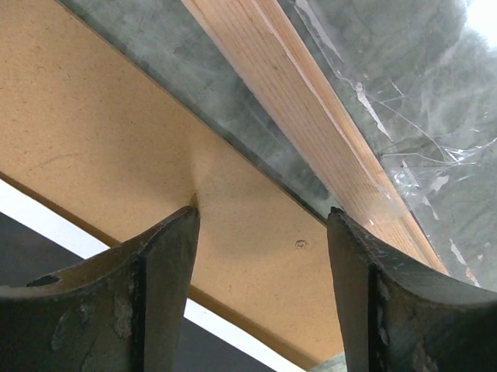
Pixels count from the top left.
Input: how much do we shift the wrist sideways to center the fingers on the brown backing board near <34, 96>
Give it in cm.
Output: left 7.5
